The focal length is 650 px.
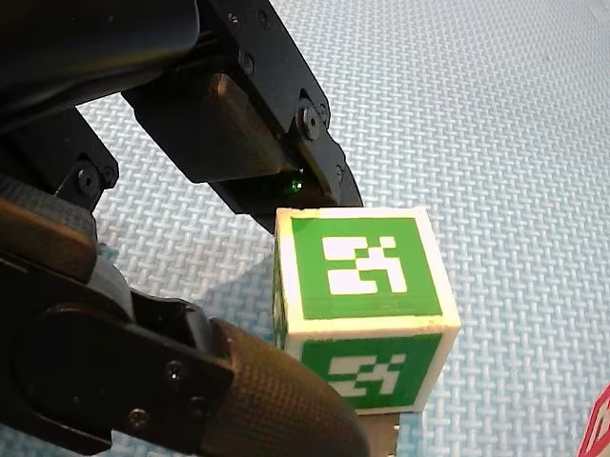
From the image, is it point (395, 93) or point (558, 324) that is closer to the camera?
point (558, 324)

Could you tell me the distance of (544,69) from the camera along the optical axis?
11.89 inches

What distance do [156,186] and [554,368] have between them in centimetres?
14.8

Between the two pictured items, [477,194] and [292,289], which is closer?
[292,289]

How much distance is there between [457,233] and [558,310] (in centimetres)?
4.5

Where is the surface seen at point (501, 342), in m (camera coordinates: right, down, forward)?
(0.073, 0.024, 0.180)

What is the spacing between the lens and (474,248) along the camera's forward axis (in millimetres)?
207

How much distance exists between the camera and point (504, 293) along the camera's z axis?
193 millimetres

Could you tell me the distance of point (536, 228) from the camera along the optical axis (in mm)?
215

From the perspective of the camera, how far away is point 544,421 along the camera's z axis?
16.1 centimetres

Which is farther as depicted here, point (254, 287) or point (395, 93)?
point (395, 93)

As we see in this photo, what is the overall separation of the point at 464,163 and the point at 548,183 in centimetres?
3.8

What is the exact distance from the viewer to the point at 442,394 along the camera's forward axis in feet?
0.549

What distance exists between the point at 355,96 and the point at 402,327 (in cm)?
15.9

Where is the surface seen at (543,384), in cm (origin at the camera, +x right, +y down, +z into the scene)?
(8.4, 3.6, 17.0)

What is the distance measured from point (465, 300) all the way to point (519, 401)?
0.129 ft

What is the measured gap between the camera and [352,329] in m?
0.128

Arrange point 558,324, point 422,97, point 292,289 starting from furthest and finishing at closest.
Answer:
point 422,97, point 558,324, point 292,289

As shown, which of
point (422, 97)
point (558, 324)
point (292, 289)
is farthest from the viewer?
point (422, 97)

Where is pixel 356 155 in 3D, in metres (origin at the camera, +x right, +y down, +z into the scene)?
(0.036, -0.039, 0.236)

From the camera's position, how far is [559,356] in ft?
0.579

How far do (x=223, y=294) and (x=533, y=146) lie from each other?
6.06 inches

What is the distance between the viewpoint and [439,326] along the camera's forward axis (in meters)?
0.129
